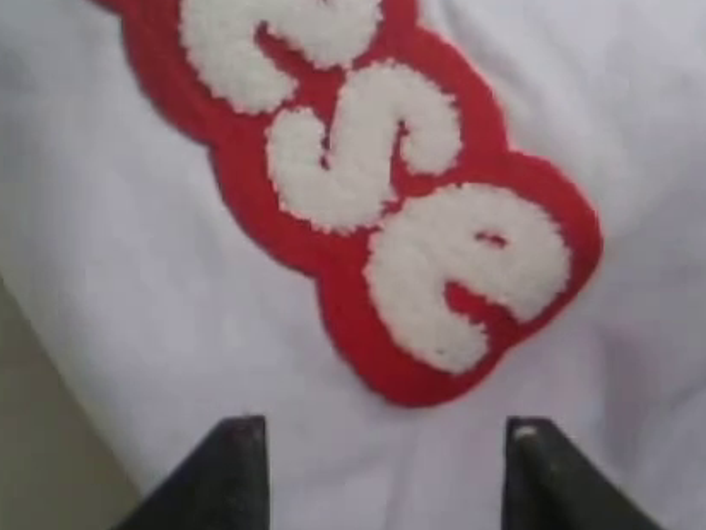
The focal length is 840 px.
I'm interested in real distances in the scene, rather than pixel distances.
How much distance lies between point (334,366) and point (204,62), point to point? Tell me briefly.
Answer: roughly 75 mm
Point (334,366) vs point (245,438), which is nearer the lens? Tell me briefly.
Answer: Point (245,438), it seems.
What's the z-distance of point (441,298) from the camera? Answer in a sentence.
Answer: Point (441,298) sits about 202 mm away.
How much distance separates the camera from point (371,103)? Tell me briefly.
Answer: 199 mm or so.
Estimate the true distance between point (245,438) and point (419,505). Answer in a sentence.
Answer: The distance is about 108 mm.
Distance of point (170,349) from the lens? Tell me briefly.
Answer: Roughly 193 mm from the viewpoint.
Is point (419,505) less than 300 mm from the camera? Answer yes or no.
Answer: yes
